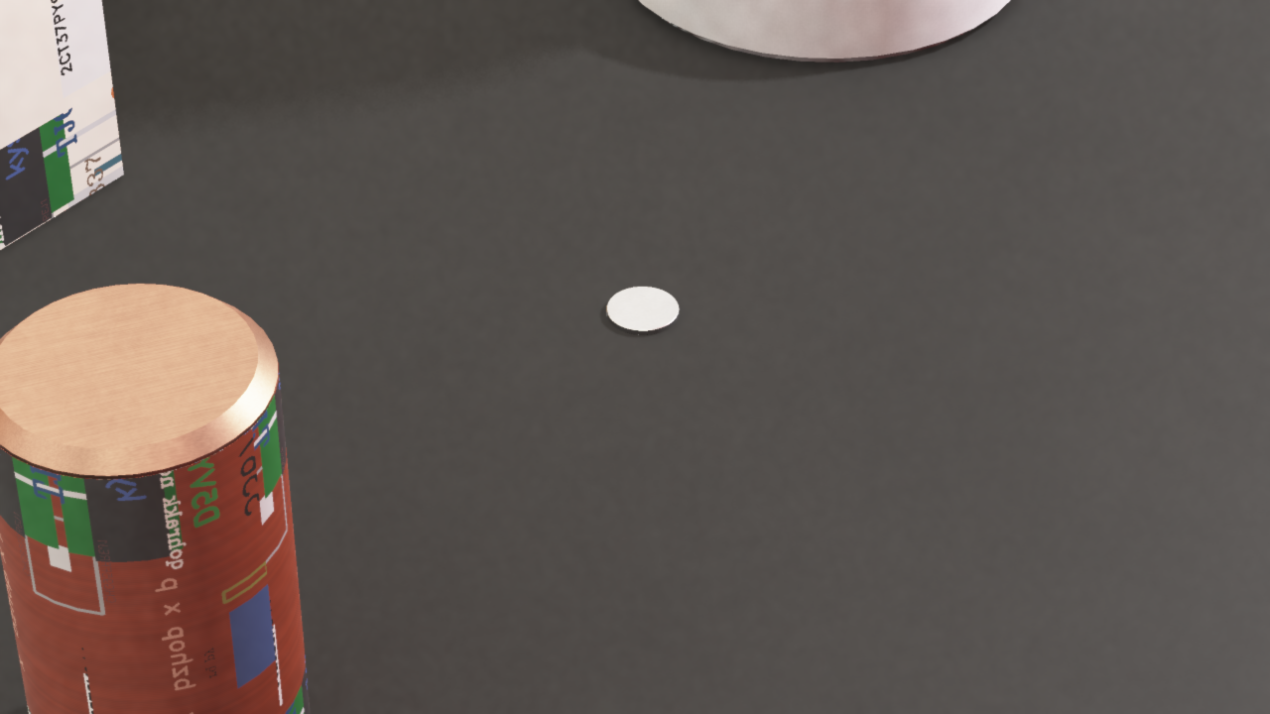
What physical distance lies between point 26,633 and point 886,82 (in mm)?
394

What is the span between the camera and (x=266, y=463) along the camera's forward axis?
0.640 m

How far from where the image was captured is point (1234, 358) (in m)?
0.839

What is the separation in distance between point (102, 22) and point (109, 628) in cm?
28.3

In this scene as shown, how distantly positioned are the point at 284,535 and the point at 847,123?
12.98 inches

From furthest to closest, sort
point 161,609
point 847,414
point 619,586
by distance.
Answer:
point 847,414 → point 619,586 → point 161,609

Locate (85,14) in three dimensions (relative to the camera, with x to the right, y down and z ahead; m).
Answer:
(-0.162, -0.101, 0.865)

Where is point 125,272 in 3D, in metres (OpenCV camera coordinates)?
(-0.151, -0.025, 0.869)

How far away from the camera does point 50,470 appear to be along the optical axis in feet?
2.025

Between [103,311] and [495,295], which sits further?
[495,295]

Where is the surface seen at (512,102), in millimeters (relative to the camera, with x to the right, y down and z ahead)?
(-39, -82, 941)

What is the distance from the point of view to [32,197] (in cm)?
87.8

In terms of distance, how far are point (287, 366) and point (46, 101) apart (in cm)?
11.3

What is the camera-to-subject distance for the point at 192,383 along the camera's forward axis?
633 millimetres

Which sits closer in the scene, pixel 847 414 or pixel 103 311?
pixel 103 311

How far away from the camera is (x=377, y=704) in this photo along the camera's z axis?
72.8 cm

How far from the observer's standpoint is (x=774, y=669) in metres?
0.738

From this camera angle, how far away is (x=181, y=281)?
86.6cm

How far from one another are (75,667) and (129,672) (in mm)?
13

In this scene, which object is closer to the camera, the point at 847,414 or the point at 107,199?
the point at 847,414

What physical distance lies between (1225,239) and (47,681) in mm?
397

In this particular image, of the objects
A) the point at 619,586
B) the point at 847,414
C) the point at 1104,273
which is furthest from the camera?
the point at 1104,273

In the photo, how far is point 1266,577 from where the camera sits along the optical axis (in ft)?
2.513
